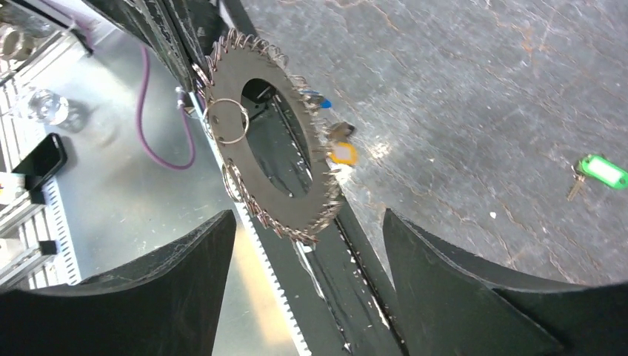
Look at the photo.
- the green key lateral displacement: right 32.0 cm
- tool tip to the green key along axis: 15.2 cm
